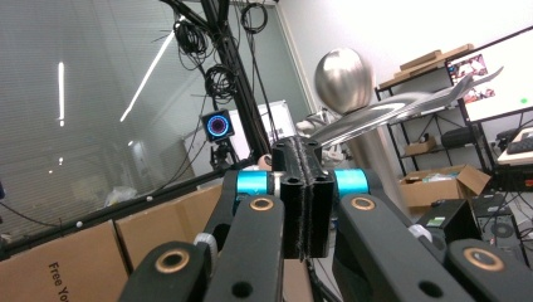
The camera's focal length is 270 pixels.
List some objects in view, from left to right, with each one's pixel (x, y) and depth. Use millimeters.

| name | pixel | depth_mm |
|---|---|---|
| cardboard box | [88, 264] | 1558 |
| cardboard box | [180, 219] | 1899 |
| black coiled cable | [191, 39] | 1473 |
| black coiled cable | [220, 83] | 1437 |
| black coiled cable | [244, 19] | 1479 |
| cardboard box | [412, 149] | 2823 |
| cardboard box | [434, 54] | 2560 |
| cardboard box | [470, 181] | 2185 |
| monitor screen | [511, 92] | 1301 |
| keyboard | [526, 145] | 1227 |

